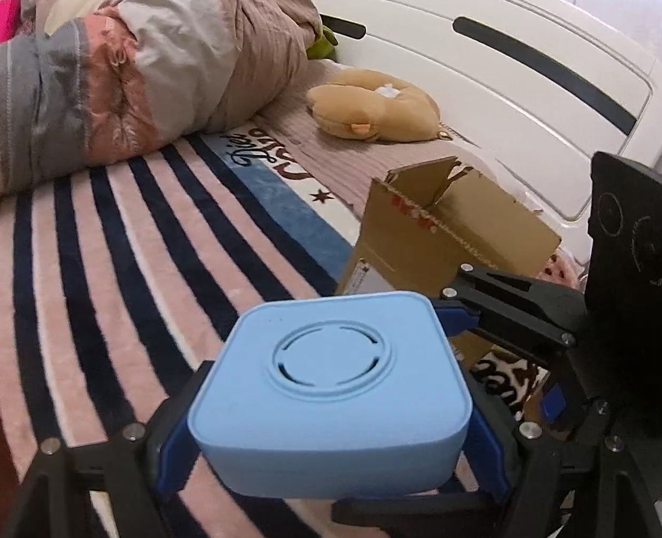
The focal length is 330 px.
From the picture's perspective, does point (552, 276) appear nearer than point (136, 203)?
No

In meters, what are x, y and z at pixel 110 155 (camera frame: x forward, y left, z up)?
(0.424, 0.364, 0.190)

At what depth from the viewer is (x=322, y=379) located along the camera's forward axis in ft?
0.309

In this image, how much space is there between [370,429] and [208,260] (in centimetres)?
33.1

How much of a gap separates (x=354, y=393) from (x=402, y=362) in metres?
0.019

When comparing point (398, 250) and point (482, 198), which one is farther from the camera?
point (482, 198)

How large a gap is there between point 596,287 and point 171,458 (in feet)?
0.567

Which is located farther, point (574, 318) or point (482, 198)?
point (482, 198)

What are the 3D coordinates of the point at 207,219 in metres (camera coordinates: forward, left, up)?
(0.415, 0.167, 0.067)

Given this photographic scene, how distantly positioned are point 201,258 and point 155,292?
7.3 centimetres

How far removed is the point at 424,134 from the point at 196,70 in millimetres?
441

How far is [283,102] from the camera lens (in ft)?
2.117

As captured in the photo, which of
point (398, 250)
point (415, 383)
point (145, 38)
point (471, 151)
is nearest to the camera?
point (415, 383)

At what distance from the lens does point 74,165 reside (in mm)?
380

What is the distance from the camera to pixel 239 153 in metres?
0.570

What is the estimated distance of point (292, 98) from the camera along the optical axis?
2.141ft

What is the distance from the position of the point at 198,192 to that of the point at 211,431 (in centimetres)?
44.1

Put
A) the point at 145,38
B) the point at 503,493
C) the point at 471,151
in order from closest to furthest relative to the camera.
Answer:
the point at 503,493, the point at 145,38, the point at 471,151

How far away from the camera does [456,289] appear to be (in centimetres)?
15.3

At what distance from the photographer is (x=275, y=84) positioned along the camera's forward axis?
1.863ft

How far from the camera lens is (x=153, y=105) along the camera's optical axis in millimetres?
410

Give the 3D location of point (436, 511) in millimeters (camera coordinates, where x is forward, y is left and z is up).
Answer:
(66, -28, -65)

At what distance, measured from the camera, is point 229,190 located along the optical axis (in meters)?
0.478
